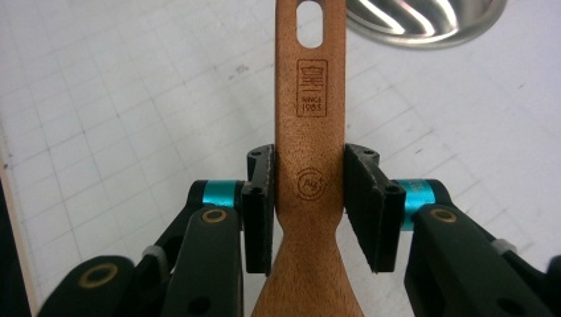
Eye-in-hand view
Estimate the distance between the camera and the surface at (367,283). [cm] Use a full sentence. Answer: The camera is separated from the surface at (367,283) by 14.7 centimeters.
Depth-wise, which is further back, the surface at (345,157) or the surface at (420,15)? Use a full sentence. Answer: Of the two, the surface at (345,157) and the surface at (420,15), the farther is the surface at (420,15).
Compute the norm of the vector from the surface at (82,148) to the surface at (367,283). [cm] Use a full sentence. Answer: The vector from the surface at (82,148) to the surface at (367,283) has a length of 18.8 centimeters.
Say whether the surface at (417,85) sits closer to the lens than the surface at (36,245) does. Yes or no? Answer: no
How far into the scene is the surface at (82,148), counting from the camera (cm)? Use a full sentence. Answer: The camera depth at the surface at (82,148) is 18.2 centimeters.
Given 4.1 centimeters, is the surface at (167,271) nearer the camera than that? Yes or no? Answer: no
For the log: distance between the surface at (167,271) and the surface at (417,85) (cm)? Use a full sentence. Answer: The Euclidean distance from the surface at (167,271) to the surface at (417,85) measures 18.7 centimeters.
